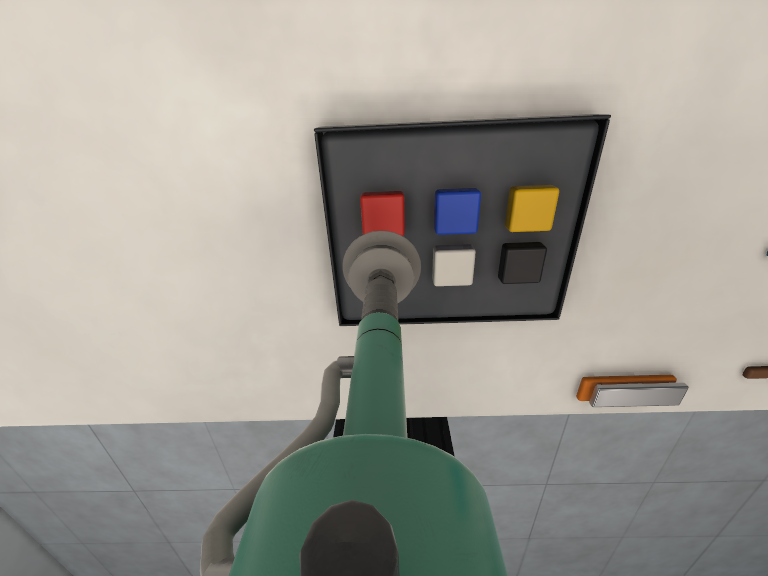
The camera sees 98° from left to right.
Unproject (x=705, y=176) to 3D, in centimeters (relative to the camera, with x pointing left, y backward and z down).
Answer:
(-28.3, -29.3, -9.8)

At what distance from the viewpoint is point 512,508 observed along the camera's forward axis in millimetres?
2010

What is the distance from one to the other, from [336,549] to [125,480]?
2615 millimetres

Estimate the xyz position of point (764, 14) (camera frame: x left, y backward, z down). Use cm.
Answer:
(-27.4, -23.9, -19.7)

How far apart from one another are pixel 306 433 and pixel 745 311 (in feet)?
1.614

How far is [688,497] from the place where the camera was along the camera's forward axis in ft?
6.365

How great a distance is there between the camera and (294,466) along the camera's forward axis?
0.204ft

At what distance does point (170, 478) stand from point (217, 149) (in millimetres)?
2280

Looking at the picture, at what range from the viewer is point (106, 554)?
2328mm

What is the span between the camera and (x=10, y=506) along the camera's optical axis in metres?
2.047

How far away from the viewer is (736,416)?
161.3cm

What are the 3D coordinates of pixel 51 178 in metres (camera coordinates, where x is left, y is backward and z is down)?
(0.299, -0.298, -0.098)

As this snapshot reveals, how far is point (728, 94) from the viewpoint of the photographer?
10.35 inches

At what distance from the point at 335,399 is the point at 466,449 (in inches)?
74.50

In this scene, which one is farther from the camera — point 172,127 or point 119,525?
point 119,525

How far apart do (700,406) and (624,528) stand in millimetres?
2440

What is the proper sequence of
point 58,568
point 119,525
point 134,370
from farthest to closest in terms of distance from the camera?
point 58,568
point 119,525
point 134,370

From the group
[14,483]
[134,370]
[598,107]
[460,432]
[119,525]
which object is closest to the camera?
[598,107]

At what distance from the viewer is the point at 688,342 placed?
1.246ft

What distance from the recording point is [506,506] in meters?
2.001

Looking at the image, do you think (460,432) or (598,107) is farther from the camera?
(460,432)

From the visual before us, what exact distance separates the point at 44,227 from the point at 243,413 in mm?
292
